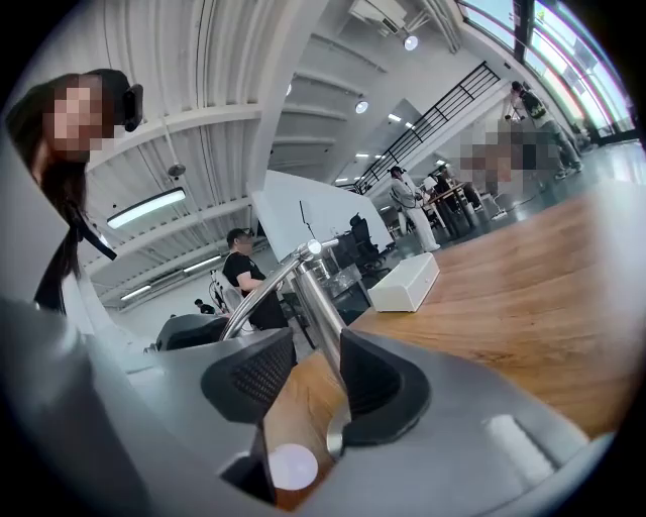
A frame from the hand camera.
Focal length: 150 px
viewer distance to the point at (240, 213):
3390 mm
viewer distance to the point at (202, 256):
3798 mm
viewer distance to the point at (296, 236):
2920 mm
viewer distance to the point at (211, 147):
1482 mm
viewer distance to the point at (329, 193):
4125 mm
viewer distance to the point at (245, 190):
2722 mm
